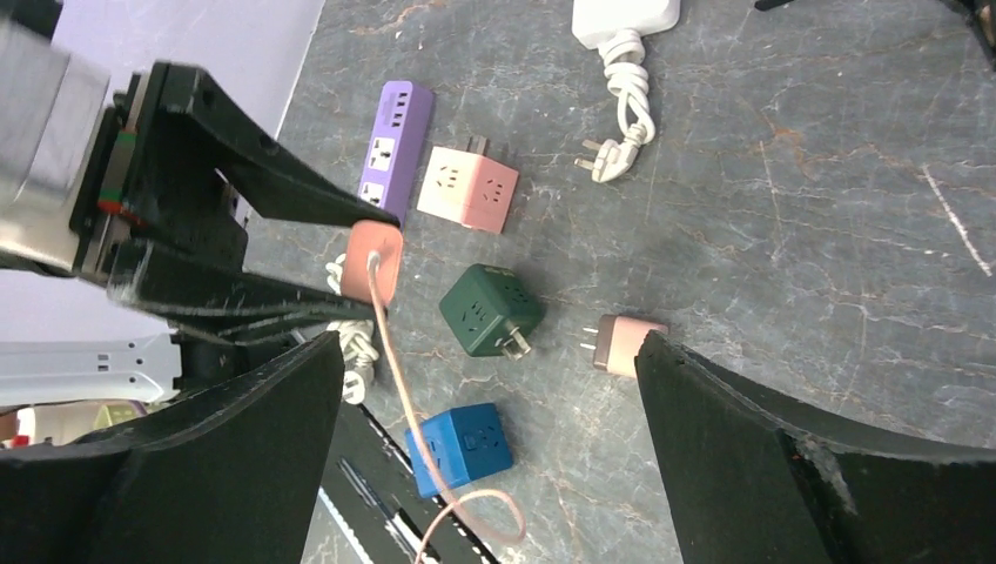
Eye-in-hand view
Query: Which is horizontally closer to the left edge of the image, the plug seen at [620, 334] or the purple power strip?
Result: the purple power strip
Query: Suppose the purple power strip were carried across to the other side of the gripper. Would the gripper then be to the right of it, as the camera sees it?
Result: no
